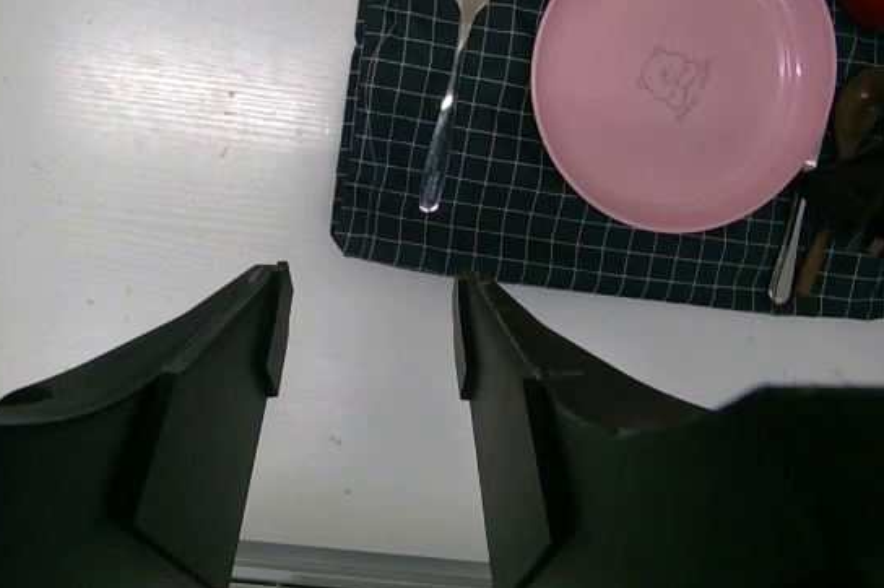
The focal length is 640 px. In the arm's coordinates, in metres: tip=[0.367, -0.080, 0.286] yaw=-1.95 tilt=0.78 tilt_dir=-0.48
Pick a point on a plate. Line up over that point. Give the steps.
Plate: pixel (683, 69)
Spot straight below the gripper: (346, 195)
Offset right in the picture ≈ 0.222 m
Offset up in the picture ≈ 0.084 m
Picture right, in the arm's axes = (cos(yaw), sin(yaw)) = (cos(-1.95), sin(-1.95)) = (-0.370, -0.929)
Picture up, in the arm's axes = (-sin(yaw), cos(yaw)) = (0.929, -0.370)
Move = offset right × picture right + offset up × picture up = 0.222 × (-0.370, -0.929) + 0.084 × (0.929, -0.370) = (-0.004, -0.237) m
Goal = tip + move = (0.367, -0.080) + (-0.004, -0.237) = (0.363, -0.317) m
Length of the move = √((-0.004)² + (-0.237)²) = 0.237 m
Already lined up (within 0.02 m)? 0.237 ≥ 0.02, so no
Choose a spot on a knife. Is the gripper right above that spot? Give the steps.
Knife: pixel (785, 270)
Spot straight below the gripper: (346, 195)
Offset right in the picture ≈ 0.304 m
Offset up in the picture ≈ -0.051 m
Picture right, in the arm's axes = (cos(yaw), sin(yaw)) = (cos(-1.95), sin(-1.95)) = (-0.370, -0.929)
Picture up, in the arm's axes = (-sin(yaw), cos(yaw)) = (0.929, -0.370)
Move = offset right × picture right + offset up × picture up = 0.304 × (-0.370, -0.929) + (-0.051) × (0.929, -0.370) = (-0.160, -0.264) m
Goal = tip + move = (0.367, -0.080) + (-0.160, -0.264) = (0.207, -0.344) m
Length of the move = √((-0.160)² + (-0.264)²) = 0.309 m
Lined up (within 0.02 m)? 0.309 ≥ 0.02, so no
